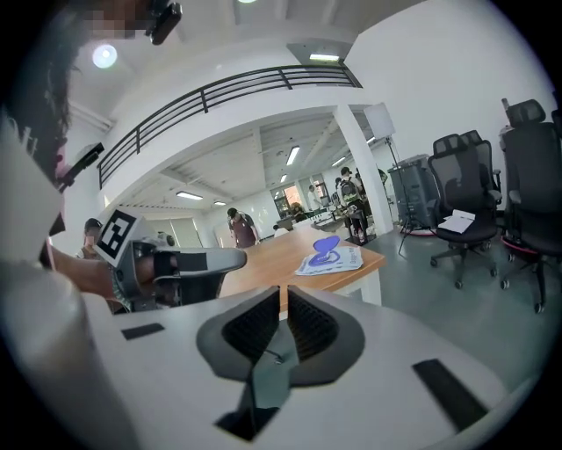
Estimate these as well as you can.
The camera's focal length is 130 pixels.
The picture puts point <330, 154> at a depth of 4.67 metres.
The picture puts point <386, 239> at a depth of 1.76 metres.
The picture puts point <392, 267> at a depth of 1.17 metres.
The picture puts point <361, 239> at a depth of 2.02 metres.
